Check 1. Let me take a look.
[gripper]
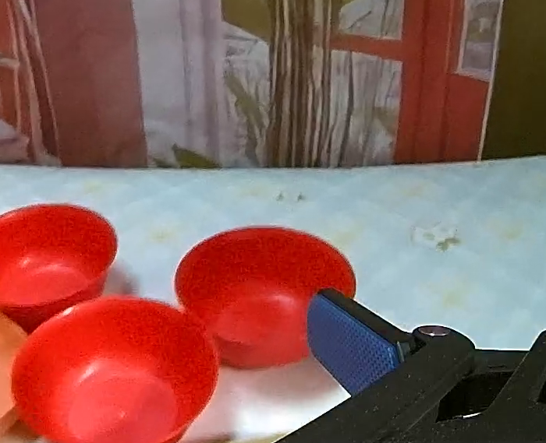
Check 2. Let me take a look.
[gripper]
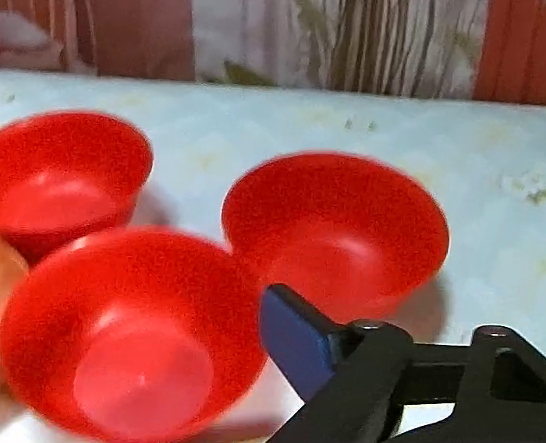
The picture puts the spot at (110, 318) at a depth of 0.288 meters.
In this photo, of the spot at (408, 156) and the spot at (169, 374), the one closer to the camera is the spot at (169, 374).
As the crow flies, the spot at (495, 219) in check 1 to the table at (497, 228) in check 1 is 0.014 meters.
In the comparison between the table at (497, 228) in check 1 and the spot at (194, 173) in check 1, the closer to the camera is the table at (497, 228) in check 1.
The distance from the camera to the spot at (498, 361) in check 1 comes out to 0.094 meters.
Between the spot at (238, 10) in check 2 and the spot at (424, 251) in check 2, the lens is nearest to the spot at (424, 251) in check 2.
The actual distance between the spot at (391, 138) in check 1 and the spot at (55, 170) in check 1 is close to 0.367 meters.
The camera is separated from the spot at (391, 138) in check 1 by 0.635 meters.
